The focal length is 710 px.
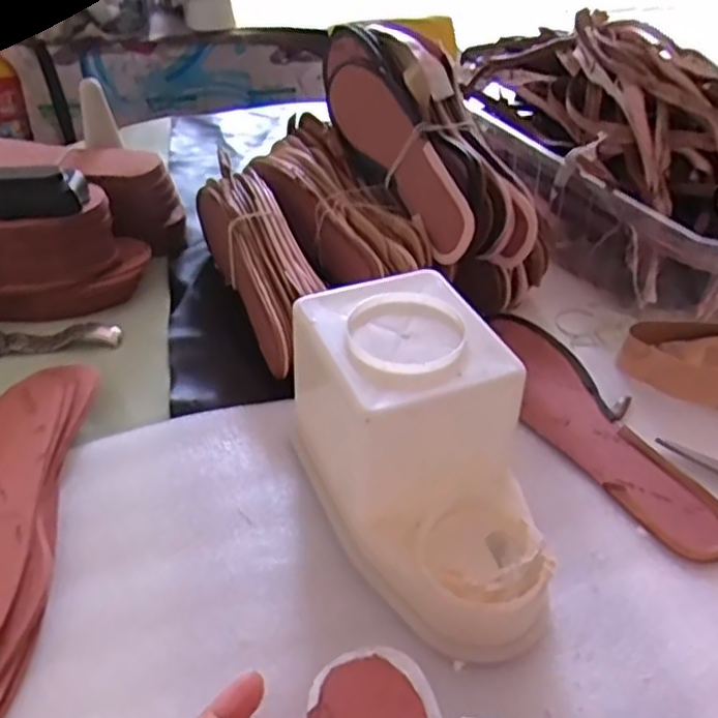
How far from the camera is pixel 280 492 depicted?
1.473 ft

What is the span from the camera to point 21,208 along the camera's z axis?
56.4 centimetres

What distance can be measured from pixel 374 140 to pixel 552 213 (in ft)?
0.603

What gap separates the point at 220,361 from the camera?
21.74 inches

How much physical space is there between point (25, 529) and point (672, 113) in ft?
1.973

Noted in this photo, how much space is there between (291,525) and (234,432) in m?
0.086

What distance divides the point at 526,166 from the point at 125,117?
0.680 metres

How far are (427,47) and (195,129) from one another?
0.383 metres

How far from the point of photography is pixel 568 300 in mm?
627

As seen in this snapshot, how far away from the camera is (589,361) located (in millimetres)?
550

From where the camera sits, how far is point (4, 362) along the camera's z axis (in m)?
0.563

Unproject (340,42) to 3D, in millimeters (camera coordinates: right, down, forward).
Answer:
(-17, -292, 659)

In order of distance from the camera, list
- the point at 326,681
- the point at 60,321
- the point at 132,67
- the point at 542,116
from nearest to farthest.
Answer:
the point at 326,681, the point at 60,321, the point at 542,116, the point at 132,67

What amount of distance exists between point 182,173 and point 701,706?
2.266 feet

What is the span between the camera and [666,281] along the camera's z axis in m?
0.602

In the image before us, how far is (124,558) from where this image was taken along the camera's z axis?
414 millimetres

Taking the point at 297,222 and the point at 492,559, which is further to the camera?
the point at 297,222

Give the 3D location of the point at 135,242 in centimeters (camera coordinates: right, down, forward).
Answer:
(-20.0, -10.4, 63.7)

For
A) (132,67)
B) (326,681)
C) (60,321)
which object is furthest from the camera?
(132,67)

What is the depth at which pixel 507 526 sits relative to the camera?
38.9 cm

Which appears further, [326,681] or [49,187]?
[49,187]

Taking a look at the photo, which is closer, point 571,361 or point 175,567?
point 175,567

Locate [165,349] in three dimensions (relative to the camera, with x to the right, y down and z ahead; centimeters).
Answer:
(-15.5, -0.8, 57.2)
